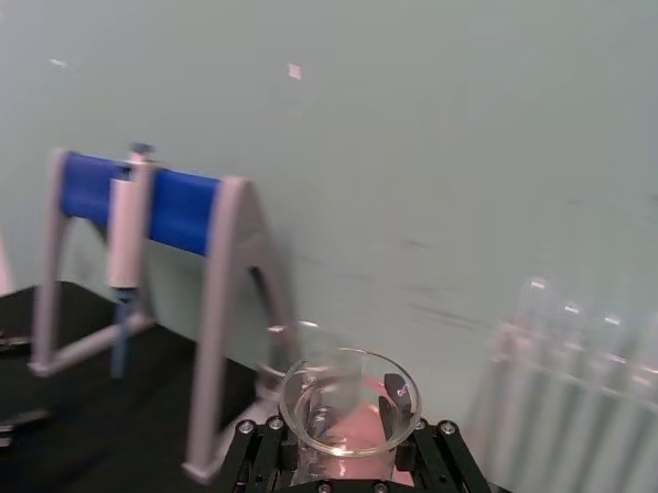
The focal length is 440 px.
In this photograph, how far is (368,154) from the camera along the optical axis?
38.4cm

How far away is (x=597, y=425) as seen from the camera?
0.33 meters

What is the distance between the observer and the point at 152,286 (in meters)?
0.64

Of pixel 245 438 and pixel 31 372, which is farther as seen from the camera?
pixel 31 372

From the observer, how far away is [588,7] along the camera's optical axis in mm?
271

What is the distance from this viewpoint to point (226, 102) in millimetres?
459

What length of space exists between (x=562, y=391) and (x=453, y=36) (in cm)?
28.5

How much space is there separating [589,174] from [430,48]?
5.74 inches

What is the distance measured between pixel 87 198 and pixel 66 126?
0.26 meters

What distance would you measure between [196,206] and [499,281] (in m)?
0.27

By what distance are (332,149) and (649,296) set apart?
27.1 centimetres

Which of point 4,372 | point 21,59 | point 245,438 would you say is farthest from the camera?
point 21,59

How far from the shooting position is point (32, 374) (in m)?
0.53

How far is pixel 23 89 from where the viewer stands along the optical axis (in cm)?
68.9

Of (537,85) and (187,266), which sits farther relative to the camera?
(187,266)

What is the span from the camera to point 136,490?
38.5cm

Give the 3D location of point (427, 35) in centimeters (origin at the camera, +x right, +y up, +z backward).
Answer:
(7.4, 15.9, -32.9)

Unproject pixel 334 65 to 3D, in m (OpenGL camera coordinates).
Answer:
(0.005, 0.157, -0.378)

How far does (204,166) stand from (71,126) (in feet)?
0.96

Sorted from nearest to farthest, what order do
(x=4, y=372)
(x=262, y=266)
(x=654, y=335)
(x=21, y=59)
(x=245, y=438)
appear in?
1. (x=245, y=438)
2. (x=654, y=335)
3. (x=262, y=266)
4. (x=4, y=372)
5. (x=21, y=59)

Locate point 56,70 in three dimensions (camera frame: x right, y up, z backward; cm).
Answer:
(-39.4, 25.5, -62.1)

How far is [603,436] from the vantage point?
0.33 meters

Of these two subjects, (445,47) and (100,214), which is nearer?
(445,47)
